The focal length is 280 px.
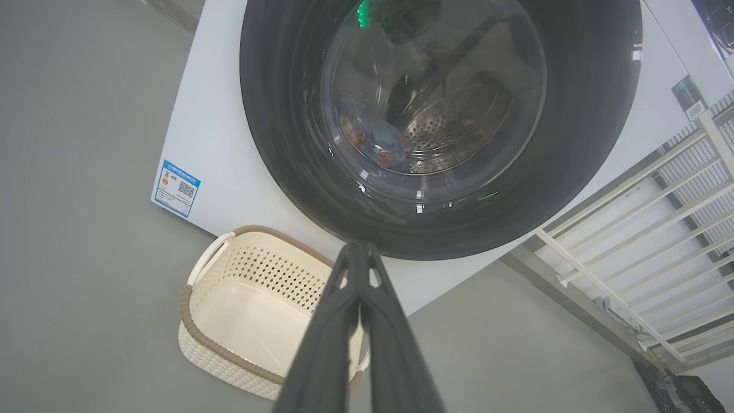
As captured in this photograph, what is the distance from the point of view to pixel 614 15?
0.253m

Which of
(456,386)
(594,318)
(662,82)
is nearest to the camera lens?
(662,82)

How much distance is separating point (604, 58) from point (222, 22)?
43.8cm

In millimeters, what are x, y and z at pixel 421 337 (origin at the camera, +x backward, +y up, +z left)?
(-699, -345, -138)

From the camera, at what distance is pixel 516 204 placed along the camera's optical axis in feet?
1.286

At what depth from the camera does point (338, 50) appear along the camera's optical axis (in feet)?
1.164

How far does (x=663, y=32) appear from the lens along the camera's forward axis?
0.291m

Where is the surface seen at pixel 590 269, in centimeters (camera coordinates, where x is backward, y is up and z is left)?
(-138.1, -35.3, -113.0)

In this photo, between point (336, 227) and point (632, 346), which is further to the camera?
point (632, 346)

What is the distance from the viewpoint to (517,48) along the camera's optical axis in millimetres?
320

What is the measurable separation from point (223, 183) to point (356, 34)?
322 millimetres

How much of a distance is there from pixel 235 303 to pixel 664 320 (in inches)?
86.23

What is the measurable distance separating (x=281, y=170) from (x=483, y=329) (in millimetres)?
817

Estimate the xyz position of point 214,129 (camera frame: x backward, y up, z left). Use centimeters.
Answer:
(-42.4, 10.8, 23.1)

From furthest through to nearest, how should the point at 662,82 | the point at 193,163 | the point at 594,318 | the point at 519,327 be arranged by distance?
the point at 594,318 > the point at 519,327 > the point at 193,163 > the point at 662,82

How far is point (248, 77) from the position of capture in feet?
1.117

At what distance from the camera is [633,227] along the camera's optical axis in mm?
1237

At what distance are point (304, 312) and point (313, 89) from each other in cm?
42.8

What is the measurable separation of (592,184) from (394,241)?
301 millimetres

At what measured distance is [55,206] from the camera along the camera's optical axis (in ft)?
1.397

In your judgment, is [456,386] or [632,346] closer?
[456,386]

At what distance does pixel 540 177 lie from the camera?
371mm

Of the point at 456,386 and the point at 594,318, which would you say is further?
the point at 594,318
